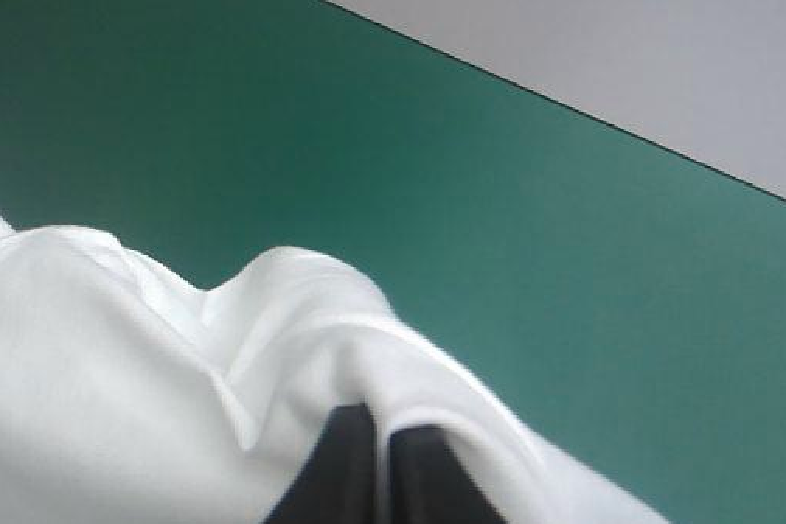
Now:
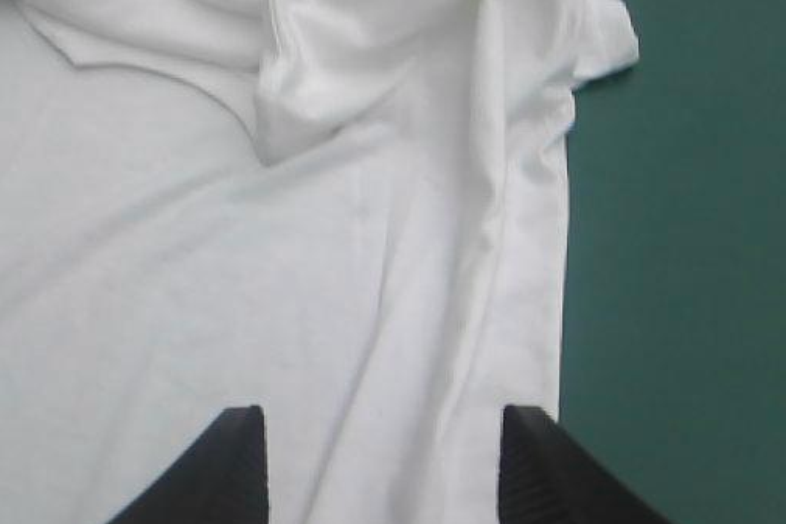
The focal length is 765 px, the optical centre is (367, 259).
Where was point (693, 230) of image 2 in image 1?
out of view
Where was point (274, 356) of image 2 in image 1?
out of view
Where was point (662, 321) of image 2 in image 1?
out of view
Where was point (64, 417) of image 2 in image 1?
out of view
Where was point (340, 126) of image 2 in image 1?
out of view
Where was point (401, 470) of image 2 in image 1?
out of view
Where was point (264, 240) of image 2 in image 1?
out of view
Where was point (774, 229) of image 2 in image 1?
out of view
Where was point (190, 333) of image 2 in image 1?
out of view
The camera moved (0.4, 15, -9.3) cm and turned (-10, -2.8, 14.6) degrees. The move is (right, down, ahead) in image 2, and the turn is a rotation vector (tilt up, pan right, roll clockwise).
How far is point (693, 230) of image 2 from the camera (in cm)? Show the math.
Same point in image 1: out of view, so can't triangulate
Depth by eye ≈ 38.7 cm
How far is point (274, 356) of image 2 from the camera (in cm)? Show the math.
Same point in image 1: out of view, so can't triangulate
Depth by eye ≈ 38.2 cm
